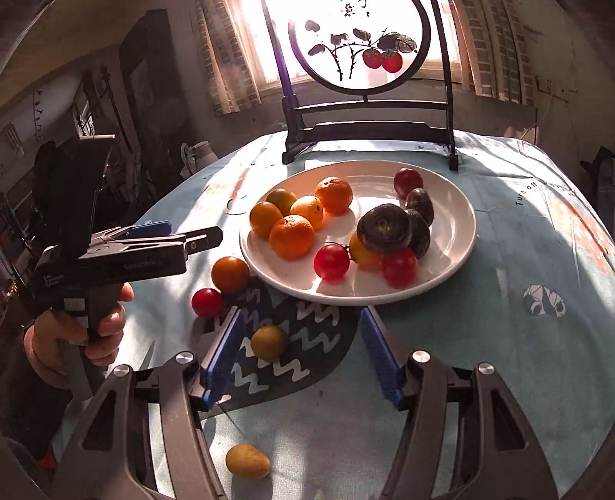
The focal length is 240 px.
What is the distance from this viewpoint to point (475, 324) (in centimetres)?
14.3

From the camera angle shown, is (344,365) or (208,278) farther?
(208,278)

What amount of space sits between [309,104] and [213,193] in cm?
86.9

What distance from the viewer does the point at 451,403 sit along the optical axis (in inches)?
4.22

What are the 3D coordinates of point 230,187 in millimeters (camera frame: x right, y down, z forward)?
(-143, -122, 430)

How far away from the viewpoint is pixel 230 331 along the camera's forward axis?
94 millimetres

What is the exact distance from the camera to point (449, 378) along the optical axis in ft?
0.21

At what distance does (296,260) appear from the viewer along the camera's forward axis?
9.32 inches

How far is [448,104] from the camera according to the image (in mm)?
314

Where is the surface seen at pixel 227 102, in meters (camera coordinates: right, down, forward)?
(-0.386, -0.744, 0.971)

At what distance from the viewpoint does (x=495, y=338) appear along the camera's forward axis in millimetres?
127

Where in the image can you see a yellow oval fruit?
(247, 460)

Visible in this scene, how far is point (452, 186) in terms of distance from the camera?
0.776 ft

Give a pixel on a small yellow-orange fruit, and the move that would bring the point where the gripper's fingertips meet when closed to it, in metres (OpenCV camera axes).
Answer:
[268, 342], offset (-0.027, 0.030, 0.031)

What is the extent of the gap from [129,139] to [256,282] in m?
2.20

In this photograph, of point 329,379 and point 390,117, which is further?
point 390,117

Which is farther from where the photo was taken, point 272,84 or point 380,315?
point 272,84

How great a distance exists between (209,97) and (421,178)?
1.21 metres

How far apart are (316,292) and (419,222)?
0.10 meters
